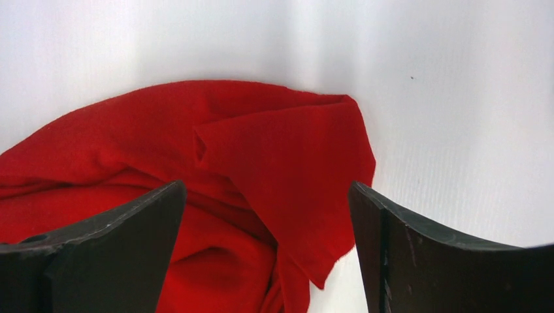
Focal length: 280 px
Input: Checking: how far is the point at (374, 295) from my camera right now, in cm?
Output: About 10.6 centimeters.
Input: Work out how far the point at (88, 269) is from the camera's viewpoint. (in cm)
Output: About 7.5 centimeters.
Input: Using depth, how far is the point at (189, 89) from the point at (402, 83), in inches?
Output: About 5.6 inches.
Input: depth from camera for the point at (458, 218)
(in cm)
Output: About 20.1 centimeters.
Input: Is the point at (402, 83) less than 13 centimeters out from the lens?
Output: No.
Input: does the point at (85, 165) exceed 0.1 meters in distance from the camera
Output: Yes.
